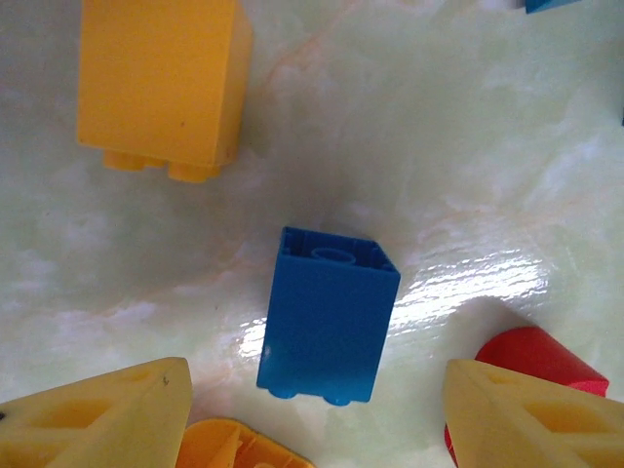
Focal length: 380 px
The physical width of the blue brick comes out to three centimetres.
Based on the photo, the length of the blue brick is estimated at five centimetres.
